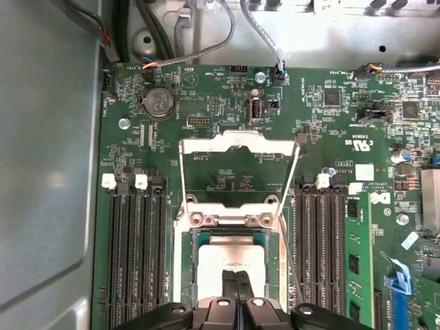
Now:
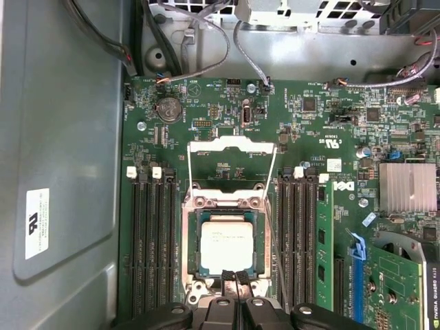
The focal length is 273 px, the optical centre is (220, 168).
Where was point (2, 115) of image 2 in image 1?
out of view
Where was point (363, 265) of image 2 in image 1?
[407, 301]
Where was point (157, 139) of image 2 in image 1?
[143, 139]
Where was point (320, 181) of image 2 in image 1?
[351, 192]
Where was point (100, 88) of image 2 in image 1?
[66, 71]
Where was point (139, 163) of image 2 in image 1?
[121, 170]
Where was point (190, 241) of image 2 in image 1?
[184, 270]
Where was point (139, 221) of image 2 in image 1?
[120, 243]
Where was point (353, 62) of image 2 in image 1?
[382, 48]
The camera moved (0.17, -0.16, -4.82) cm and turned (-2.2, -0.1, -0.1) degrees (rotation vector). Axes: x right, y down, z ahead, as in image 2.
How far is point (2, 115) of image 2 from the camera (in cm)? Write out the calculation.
In image 1: out of view, so can't triangulate
Estimated depth: about 10.2 cm
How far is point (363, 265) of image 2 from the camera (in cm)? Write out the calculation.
In image 1: (407, 301)
Lens distortion: small
Corrected for the turn = (407, 301) rotated by (2.2, 0.1, 0.1) degrees = (404, 289)
Shift in x = 404 - 363 = 41 px
Pixels from centre = 404 - 220 = 184 px
Depth = (focal length * move right - pixels from centre * move ahead) / shift = (273 * 0.17 - 184 * (-4.82)) / 41 = (46.41 - (-886.88)) / 41 = 933.29 / 41 = 22.8 cm
